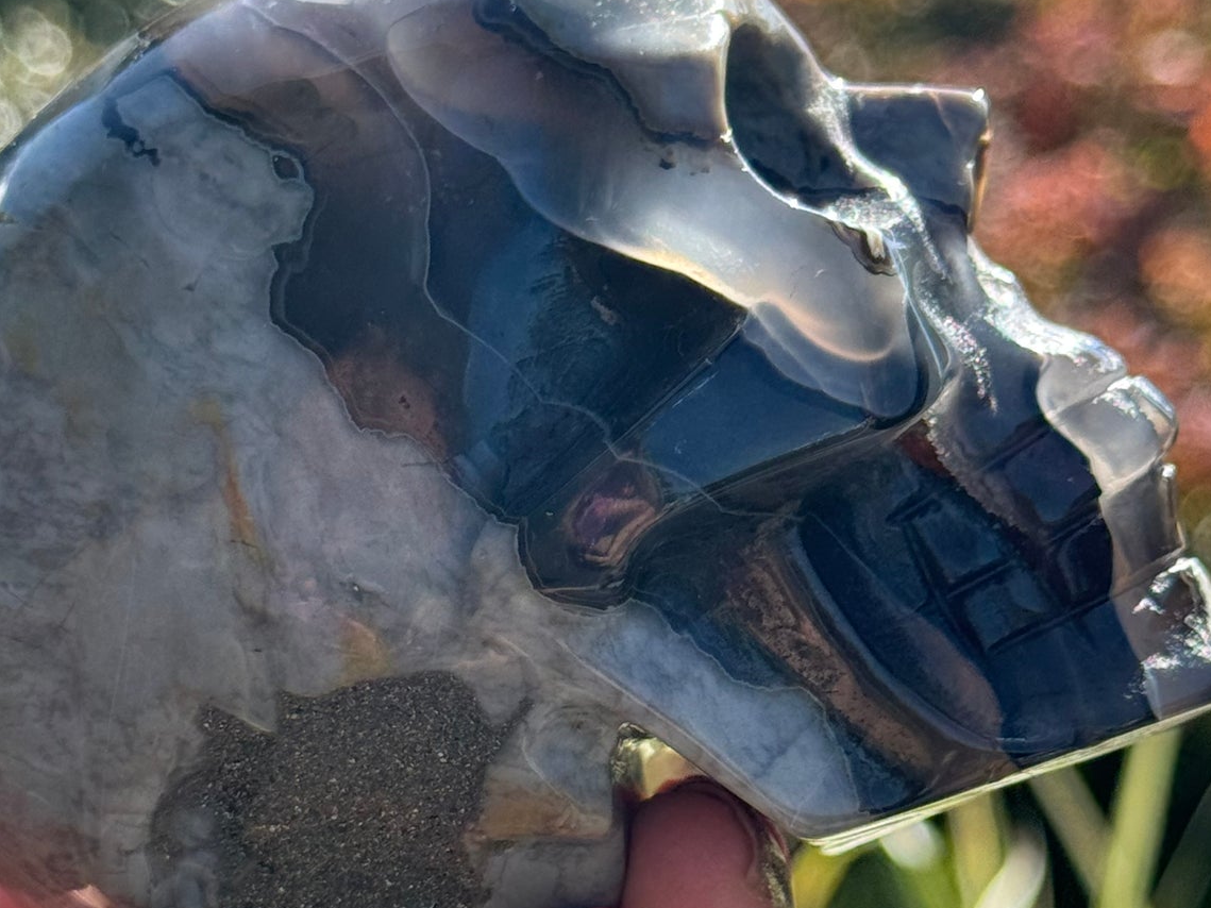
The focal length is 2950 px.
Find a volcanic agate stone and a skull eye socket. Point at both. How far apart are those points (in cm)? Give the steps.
Volcanic agate stone: pixel (488, 464), depth ≈ 18.3 cm
Skull eye socket: pixel (788, 122), depth ≈ 19.8 cm
Offset across the image ≈ 3.1 cm
Depth offset = 19.8 − 18.3 = 1.5 cm
Total distance = √(offset across the image² + depth offset²) = √(3.1² + 1.5²) = 3.4 cm
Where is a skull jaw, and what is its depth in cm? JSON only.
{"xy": [929, 693], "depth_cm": 19.3}
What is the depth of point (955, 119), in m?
0.208
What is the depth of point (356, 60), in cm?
18.5
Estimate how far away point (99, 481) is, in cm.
18.3
